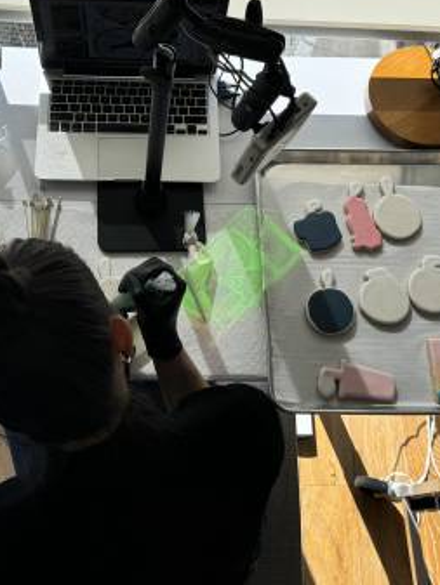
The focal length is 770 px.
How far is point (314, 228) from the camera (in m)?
1.25
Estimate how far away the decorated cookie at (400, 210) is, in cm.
126.9
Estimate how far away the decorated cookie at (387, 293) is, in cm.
121.2
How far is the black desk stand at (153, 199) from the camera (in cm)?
127.6
